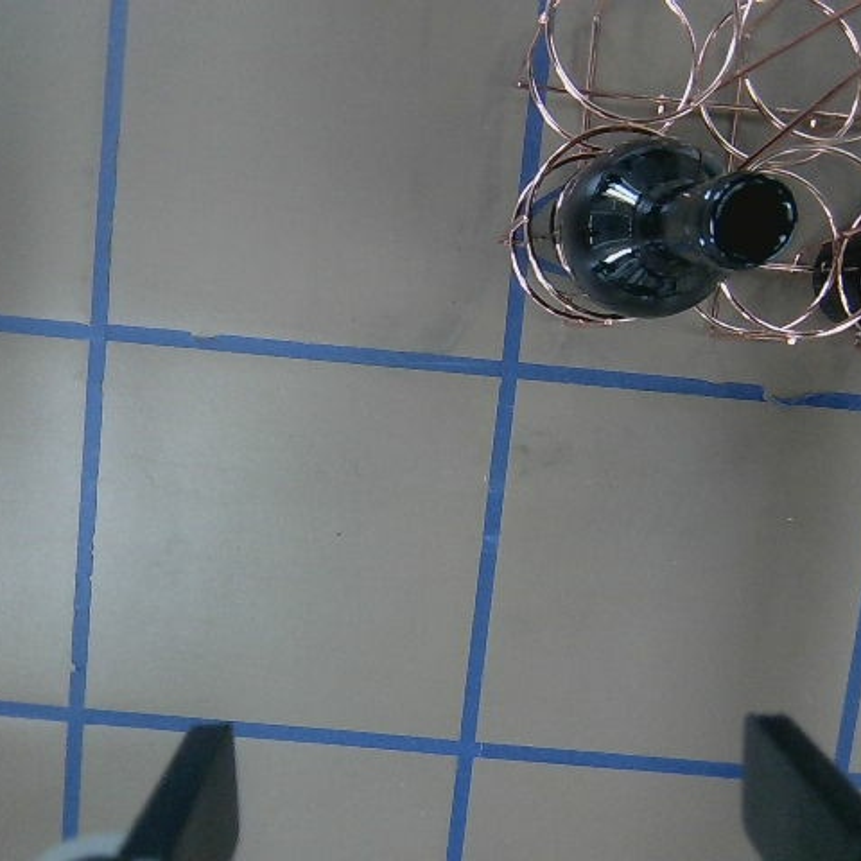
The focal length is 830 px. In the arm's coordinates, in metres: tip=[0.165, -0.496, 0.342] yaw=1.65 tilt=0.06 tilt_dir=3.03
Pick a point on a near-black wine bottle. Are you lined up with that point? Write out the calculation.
Near-black wine bottle: at (646, 228)
Going straight down, the gripper lands at: (437, 496)
Error right in the image ≈ 0.071 m
Error up in the image ≈ 0.121 m
Image right, in the arm's axes = (cos(yaw), sin(yaw)) = (cos(1.65), sin(1.65)) = (-0.079, 0.997)
Image up, in the arm's axes = (-sin(yaw), cos(yaw)) = (-0.997, -0.079)
Move = error right · image right + error up · image up = 0.071 · (-0.079, 0.997) + 0.121 · (-0.997, -0.079) = (-0.126, 0.061) m
New position = tip + move = (0.165, -0.496) + (-0.126, 0.061) = (0.039, -0.435) m
Length of the move = √((-0.126)² + 0.061²) = 0.140 m
Lined up (within 0.02 m)? 0.140 ≥ 0.02, so no
